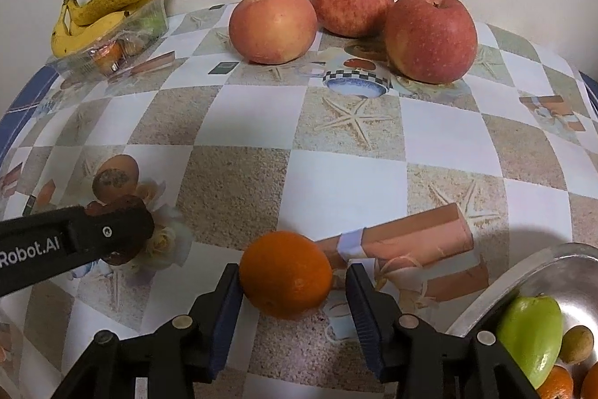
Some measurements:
Give me the width of the orange, please. In centimeters, please. 3.8 cm.
Could you estimate how far the orange is from the camera, in centimeters? 10.3 cm.
